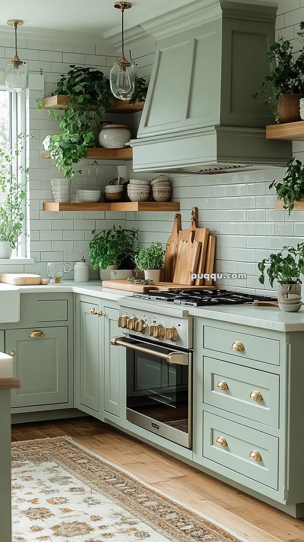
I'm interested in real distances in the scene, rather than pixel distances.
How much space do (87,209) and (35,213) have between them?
0.42m

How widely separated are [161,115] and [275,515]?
8.14ft

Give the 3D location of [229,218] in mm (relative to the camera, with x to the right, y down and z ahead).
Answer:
(501, -342, 4578)

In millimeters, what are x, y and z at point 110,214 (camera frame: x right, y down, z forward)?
(-349, -470, 5883)

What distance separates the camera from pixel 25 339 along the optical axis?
491cm

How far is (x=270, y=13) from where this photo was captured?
4133 millimetres

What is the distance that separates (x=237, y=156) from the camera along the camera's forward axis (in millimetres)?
3910

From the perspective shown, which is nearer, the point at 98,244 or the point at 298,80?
the point at 298,80

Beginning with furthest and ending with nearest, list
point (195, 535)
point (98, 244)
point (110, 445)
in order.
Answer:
point (98, 244)
point (110, 445)
point (195, 535)

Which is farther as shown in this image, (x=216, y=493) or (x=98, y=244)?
(x=98, y=244)

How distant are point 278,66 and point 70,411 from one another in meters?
2.88

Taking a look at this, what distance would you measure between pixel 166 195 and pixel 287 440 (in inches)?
95.8

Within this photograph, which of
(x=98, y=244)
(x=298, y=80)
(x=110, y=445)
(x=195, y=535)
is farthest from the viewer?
(x=98, y=244)

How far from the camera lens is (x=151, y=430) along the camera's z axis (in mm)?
4191

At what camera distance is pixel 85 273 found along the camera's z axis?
18.2 ft

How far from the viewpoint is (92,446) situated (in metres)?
4.48

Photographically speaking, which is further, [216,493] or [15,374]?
[15,374]

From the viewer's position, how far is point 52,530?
3.18 m

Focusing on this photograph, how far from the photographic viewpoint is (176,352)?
12.7 ft

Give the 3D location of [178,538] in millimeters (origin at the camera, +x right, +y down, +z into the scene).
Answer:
(116, 1170, 3088)

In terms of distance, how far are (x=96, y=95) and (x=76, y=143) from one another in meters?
0.41

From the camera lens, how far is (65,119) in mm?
5363

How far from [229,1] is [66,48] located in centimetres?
196
